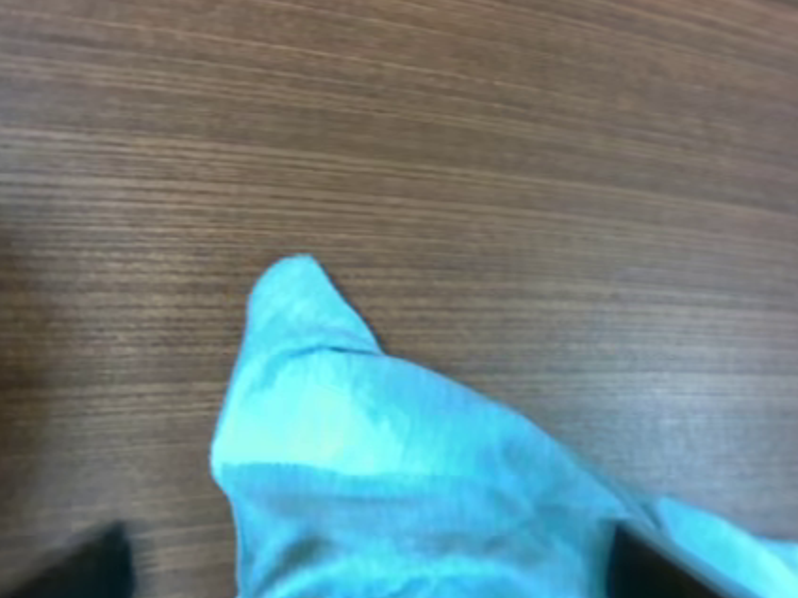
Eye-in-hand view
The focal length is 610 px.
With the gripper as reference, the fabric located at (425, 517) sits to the right.
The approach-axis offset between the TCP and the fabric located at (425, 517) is 6.7cm.
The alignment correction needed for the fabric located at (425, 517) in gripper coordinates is 1.6cm to the right and 5.5cm down.
